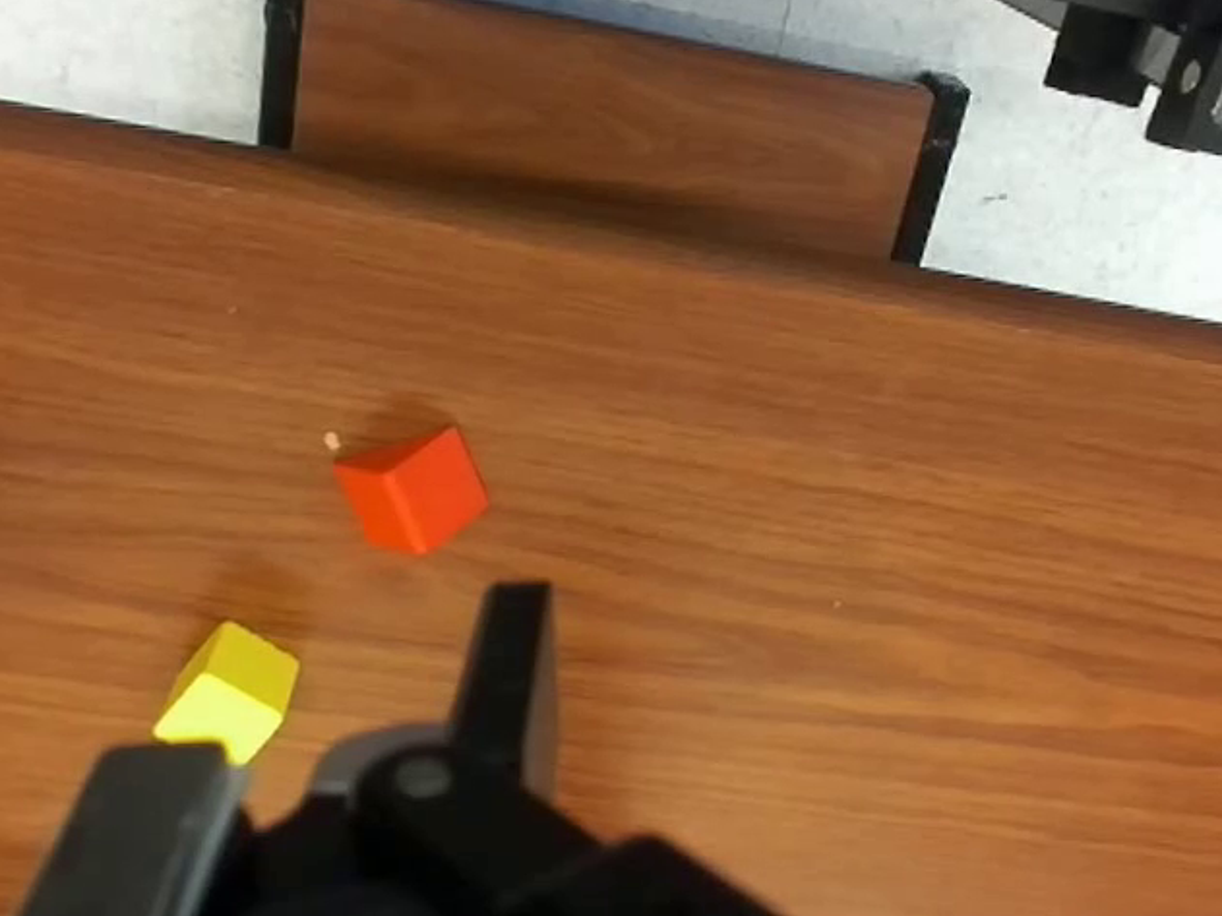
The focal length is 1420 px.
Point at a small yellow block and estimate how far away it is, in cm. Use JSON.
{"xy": [227, 707], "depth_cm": 42.1}
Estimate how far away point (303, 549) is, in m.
0.437
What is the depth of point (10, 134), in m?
0.376
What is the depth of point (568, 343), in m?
0.405
